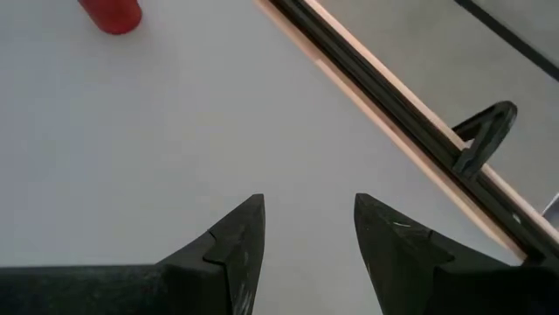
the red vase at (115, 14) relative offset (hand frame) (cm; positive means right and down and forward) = -19, -9, +23
